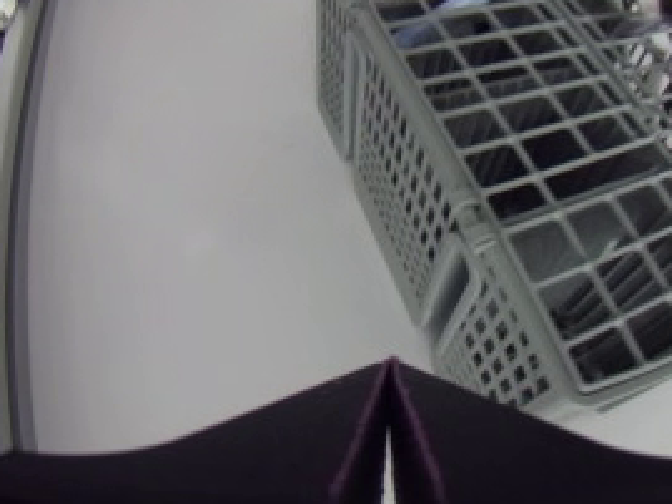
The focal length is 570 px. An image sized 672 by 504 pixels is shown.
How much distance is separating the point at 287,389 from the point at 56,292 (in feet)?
0.42

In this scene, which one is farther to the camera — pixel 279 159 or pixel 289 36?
pixel 289 36

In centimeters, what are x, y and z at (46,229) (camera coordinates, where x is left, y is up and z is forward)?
(15.9, 1.1, 28.4)

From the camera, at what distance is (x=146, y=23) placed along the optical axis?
14.09 inches

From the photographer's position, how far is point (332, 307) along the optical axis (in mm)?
266

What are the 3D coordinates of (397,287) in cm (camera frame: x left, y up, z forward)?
(-2.9, -1.7, 26.8)

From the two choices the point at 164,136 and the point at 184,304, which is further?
the point at 164,136

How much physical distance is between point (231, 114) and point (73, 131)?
9.9cm

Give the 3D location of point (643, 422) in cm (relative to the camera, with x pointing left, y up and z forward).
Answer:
(-14.5, -8.5, 23.7)

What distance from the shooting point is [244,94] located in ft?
1.07

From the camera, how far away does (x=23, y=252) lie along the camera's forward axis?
0.896 feet

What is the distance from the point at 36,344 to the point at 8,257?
4.6 cm

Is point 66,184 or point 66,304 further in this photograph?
point 66,184

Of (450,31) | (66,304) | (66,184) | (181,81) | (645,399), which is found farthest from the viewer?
(181,81)

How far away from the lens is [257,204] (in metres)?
0.29

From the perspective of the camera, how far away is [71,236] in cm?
28.2

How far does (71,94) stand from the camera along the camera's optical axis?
32.9 cm

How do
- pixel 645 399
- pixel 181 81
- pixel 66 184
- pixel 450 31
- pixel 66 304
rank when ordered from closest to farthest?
pixel 450 31 < pixel 645 399 < pixel 66 304 < pixel 66 184 < pixel 181 81

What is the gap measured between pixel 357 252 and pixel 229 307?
68 millimetres

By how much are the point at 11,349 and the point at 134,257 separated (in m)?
0.08

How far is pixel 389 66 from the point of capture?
197 mm

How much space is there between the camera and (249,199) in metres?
0.29

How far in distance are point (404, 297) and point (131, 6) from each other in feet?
0.95
